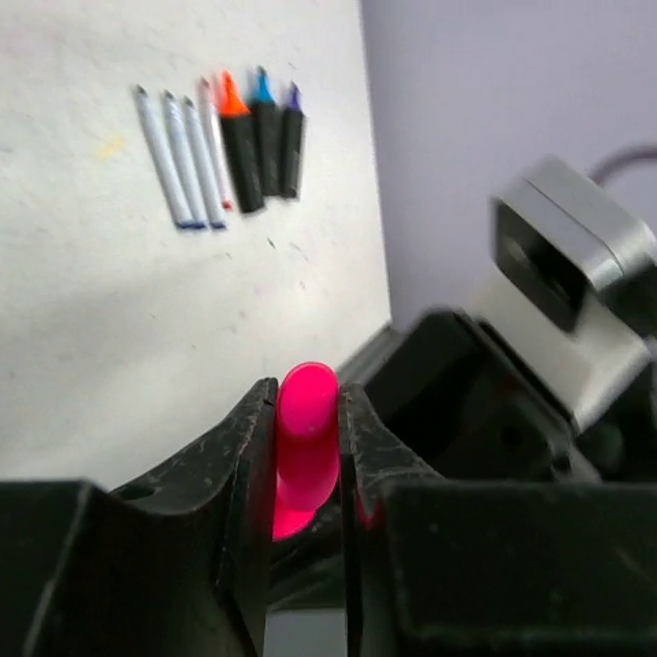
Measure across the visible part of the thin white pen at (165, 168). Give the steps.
Actual size ≈ 8.6 cm
Opposite edges: (139, 86), (184, 227)
Apparent size = √((184 − 139)² + (227 − 86)²) = 148 px
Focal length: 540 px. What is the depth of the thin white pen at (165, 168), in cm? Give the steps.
Depth = focal length × actual size / apparent size = 540 × 8.6 / 148 = 31.4 cm
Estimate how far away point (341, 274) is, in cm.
58.6
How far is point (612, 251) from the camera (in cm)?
14.3
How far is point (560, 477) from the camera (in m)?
0.17
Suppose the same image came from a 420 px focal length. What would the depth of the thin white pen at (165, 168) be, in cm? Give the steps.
Depth = focal length × actual size / apparent size = 420 × 8.6 / 148 = 24.4 cm
